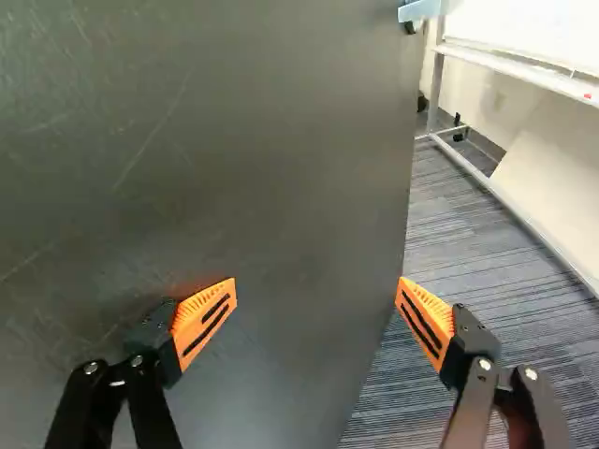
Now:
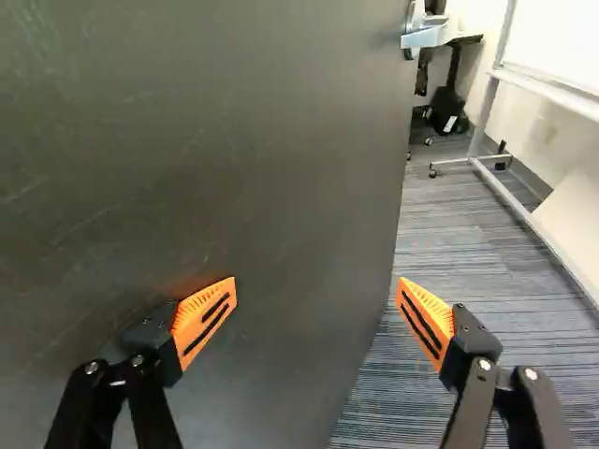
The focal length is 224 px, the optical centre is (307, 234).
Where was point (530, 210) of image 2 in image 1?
[488, 175]
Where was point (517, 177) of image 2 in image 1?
[474, 145]
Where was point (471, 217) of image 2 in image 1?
[435, 189]
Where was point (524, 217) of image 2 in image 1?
[483, 182]
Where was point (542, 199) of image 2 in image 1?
[498, 163]
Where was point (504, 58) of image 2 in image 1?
[445, 33]
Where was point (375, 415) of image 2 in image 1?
[370, 387]
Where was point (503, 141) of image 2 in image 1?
[457, 114]
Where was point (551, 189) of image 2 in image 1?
[505, 151]
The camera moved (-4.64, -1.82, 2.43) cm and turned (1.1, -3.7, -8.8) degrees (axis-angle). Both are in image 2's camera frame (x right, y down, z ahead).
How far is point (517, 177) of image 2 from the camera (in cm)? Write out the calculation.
Same point in image 1: (474, 145)
Lens distortion: small
Corrected for the turn = (474, 145) rotated by (-1.1, 3.7, 8.8) degrees = (509, 174)
Disparity in x = 509 − 517 = -8 px, too small to triangulate
Estimated depth ≈ 157.2 cm
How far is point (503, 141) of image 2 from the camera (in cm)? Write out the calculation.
Same point in image 1: (457, 114)
Lens distortion: small
Corrected for the turn = (457, 114) rotated by (-1.1, 3.7, 8.8) degrees = (495, 140)
Disparity in x = 495 − 503 = -8 px, too small to triangulate
Estimated depth ≈ 170.1 cm
